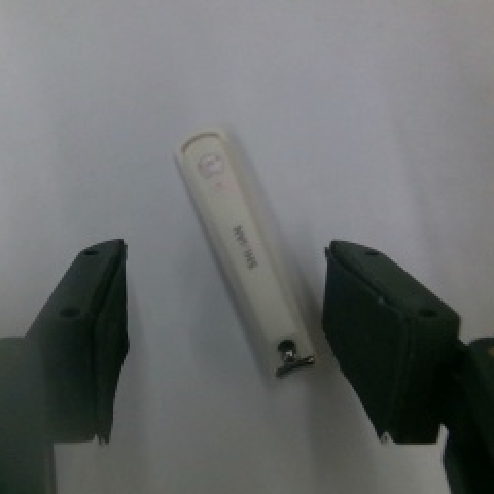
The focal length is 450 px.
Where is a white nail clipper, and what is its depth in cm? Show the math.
Pixel: (210, 165)
Edges: (196, 134), (297, 366)
Span in the image = sqrt((297 - 196)**2 + (366 - 134)**2) = 253 px
Real span ~ 7.0 cm
Distance from the camera = focal length * real span / span in the image = 450 * 7.0 / 253 = 12.5 cm
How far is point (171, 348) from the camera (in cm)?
13.0
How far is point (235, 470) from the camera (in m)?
0.12
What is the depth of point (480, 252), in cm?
11.9
